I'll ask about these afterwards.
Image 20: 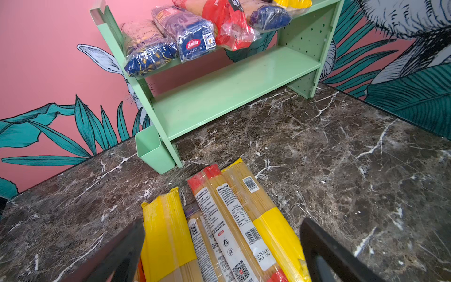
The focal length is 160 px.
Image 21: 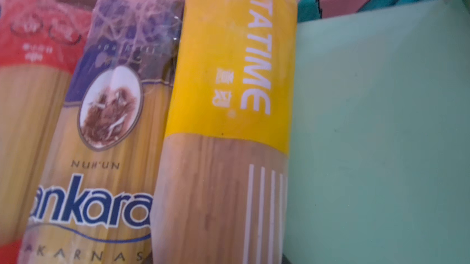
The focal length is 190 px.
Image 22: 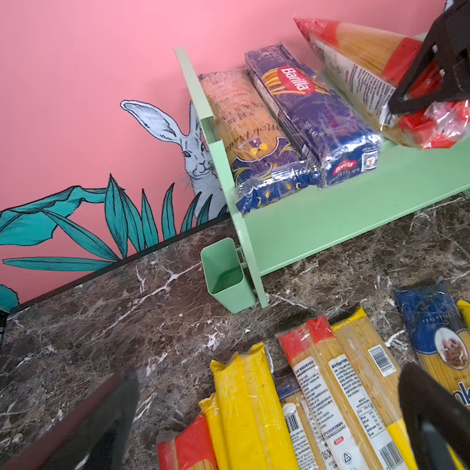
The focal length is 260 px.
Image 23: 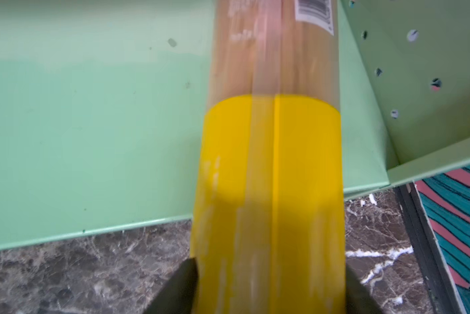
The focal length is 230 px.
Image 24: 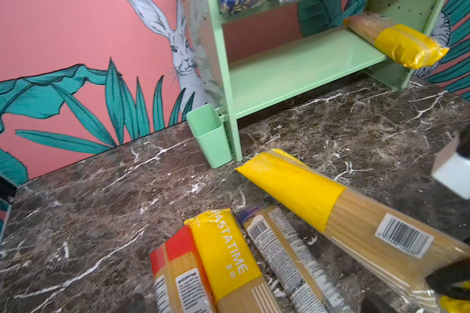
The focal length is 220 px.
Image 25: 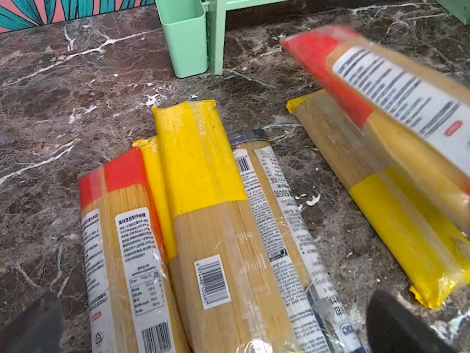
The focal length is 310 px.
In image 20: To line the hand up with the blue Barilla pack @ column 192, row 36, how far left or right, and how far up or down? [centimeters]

left 3.9, up 10.6

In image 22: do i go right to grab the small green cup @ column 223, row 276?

no

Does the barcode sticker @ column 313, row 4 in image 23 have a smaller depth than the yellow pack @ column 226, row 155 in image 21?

no

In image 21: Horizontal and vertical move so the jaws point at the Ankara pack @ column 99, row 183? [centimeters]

left 6.0, up 2.9

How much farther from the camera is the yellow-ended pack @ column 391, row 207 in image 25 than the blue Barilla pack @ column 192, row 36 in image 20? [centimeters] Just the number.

9.6

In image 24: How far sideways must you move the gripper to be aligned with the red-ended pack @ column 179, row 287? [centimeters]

left 10.2

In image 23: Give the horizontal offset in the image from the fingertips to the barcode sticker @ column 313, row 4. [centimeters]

right 3.2

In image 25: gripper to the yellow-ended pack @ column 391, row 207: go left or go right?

right

